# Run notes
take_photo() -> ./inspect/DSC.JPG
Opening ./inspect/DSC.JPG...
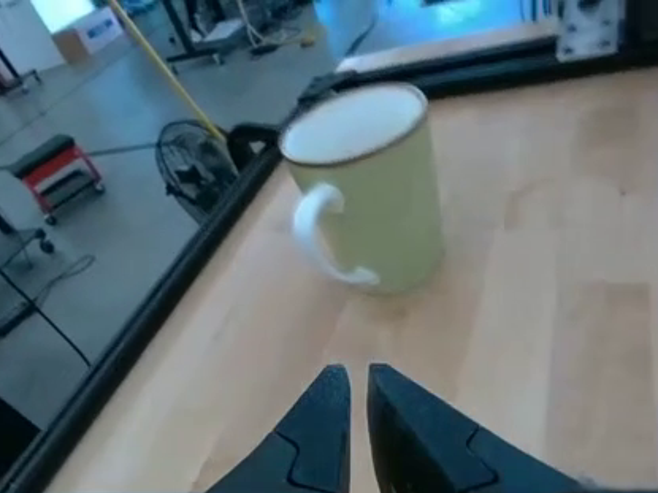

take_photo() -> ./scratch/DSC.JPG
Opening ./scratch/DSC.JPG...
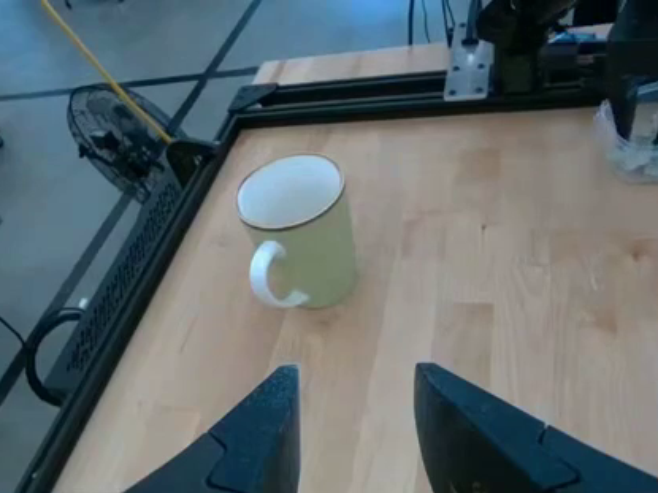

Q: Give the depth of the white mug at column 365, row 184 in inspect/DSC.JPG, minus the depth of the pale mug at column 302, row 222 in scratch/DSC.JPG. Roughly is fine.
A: -10 centimeters
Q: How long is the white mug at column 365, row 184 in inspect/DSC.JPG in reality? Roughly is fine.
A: 14 centimeters
